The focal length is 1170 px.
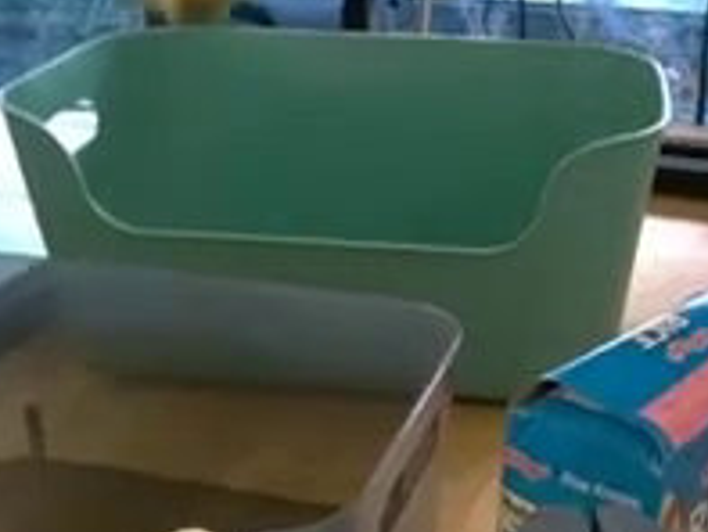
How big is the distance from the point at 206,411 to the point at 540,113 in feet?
0.805

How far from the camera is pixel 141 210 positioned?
62.8 centimetres

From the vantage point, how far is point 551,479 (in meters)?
0.236

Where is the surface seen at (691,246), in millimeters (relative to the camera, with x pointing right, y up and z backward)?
(195, 11, -657)

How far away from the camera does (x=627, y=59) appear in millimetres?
555

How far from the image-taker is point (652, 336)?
252 millimetres

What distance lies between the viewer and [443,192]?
24.10 inches

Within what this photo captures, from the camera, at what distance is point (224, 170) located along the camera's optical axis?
2.084ft

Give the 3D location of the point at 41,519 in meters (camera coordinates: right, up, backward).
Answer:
(-0.110, -0.090, -0.419)

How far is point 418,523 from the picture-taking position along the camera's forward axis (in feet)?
1.168

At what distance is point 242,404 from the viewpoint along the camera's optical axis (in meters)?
0.439

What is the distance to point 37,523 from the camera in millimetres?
417

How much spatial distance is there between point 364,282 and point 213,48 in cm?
21.2

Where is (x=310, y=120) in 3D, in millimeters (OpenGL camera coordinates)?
(-21, 75, -618)
